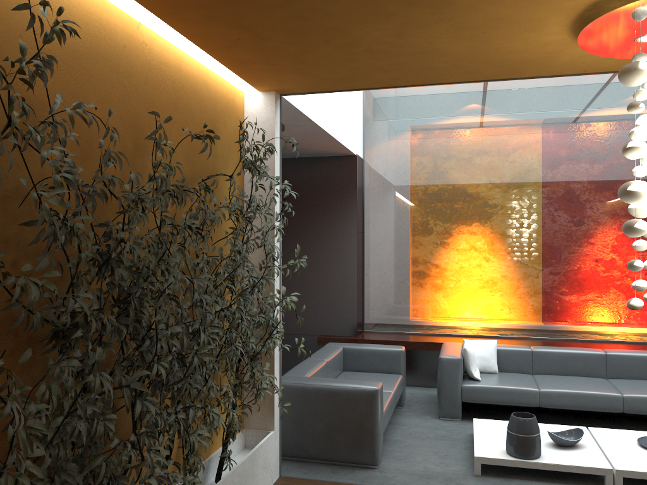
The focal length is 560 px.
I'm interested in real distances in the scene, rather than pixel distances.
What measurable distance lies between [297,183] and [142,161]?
15.2 feet

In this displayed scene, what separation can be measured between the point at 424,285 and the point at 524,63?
4346 mm

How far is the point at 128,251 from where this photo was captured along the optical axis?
229 centimetres

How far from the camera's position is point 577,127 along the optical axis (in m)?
7.14

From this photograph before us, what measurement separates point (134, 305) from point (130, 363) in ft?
0.93

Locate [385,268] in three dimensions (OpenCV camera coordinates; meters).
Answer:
(0.86, 0.35, 7.75)

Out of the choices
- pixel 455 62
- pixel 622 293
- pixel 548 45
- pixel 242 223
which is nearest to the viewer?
pixel 548 45

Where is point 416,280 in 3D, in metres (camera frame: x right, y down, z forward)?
(1.27, 0.51, 7.64)

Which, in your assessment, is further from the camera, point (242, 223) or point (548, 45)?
point (242, 223)

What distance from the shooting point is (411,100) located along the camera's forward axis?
25.1 ft

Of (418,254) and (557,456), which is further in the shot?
(418,254)

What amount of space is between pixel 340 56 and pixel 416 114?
434cm

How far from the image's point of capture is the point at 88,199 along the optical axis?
84.0 inches

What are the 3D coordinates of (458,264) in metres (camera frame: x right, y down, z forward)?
(1.81, 0.30, 7.50)

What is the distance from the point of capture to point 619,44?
3092 millimetres

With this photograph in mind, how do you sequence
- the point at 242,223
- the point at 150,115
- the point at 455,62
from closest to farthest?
the point at 150,115 < the point at 455,62 < the point at 242,223

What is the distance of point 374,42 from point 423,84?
3.13 ft

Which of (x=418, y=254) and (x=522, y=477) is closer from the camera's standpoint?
(x=522, y=477)

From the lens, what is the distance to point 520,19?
2.92m

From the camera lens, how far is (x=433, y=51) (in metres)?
3.41

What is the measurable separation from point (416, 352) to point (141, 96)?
17.1 feet

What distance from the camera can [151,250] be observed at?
2496 mm

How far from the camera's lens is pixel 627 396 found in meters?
5.39
